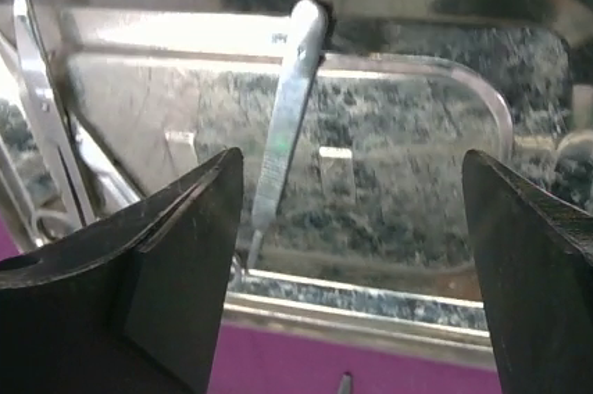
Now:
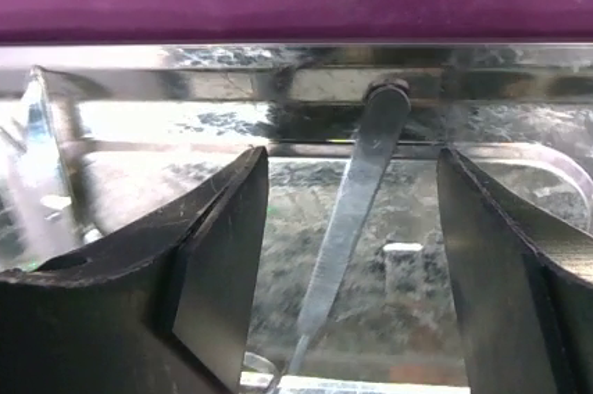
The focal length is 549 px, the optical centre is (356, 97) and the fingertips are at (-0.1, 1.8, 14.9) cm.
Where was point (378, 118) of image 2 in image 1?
[304, 31]
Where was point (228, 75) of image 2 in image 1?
out of view
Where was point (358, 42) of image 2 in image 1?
out of view
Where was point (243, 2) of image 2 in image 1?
out of view
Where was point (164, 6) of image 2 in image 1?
out of view
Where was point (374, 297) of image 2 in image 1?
[315, 198]
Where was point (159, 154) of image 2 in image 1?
[126, 57]
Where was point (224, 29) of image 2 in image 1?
out of view
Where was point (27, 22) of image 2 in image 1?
out of view
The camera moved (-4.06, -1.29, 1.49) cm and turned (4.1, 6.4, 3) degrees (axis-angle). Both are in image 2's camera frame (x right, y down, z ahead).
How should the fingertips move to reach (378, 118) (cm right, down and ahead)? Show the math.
Same point in image 1: (304, 31)
Lens distortion: small
Without the rotation = (304, 31) rotated by (-4.1, -6.4, -3) degrees = (239, 74)
Shift in x = 239 − 378 = -139 px
Pixels from centre = 239 − 356 = -117 px
Depth = (focal length × move right − pixels from centre × move ahead) ÷ shift = (549 × (-4.06) − (-117) × 1.49) ÷ (-139) = (-2228.94 − (-174.33)) ÷ (-139) = -2054.61 ÷ (-139) = 14.8 cm
Right of the camera = (x − centre x) × depth ÷ focal length = (378 − 356) × 14.8 ÷ 549 = 0.6 cm
Down from the camera = (y − centre y) × depth ÷ focal length = (118 − 97) × 14.8 ÷ 549 = 0.6 cm
From the fingertips = (right, down, depth) − fingertips = (0.6, 0.6, 14.8) − (-0.1, 1.8, 14.9) = (0.7, -1.2, -0.1) cm
Would the fingertips close on that exact spot? maybe
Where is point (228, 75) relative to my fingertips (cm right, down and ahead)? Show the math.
Same point in image 1: out of view, so can't triangulate
Estimated depth ≈ 14.5 cm
Right of the camera = (x − centre x) × depth ÷ focal length = (228 − 356) × 14.5 ÷ 549 = -3.4 cm
Down from the camera = (y − centre y) × depth ÷ focal length = (75 − 97) × 14.5 ÷ 549 = -0.6 cm
From the fingertips = (right, down, depth) − fingertips = (-3.4, -0.6, 14.5) − (-0.1, 1.8, 14.9) = (-3.3, -2.4, -0.4) cm
Would the fingertips close on that exact spot? no
